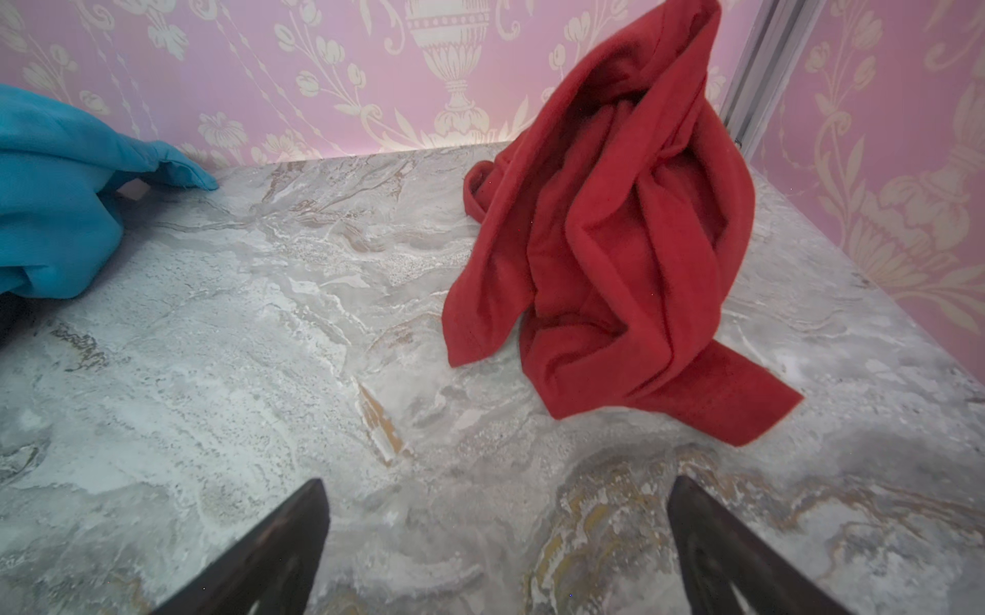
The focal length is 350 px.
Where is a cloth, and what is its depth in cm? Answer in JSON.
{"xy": [613, 203], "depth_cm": 16.2}
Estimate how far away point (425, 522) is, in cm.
15.6
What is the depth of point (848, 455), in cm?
16.3
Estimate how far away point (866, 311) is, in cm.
21.4
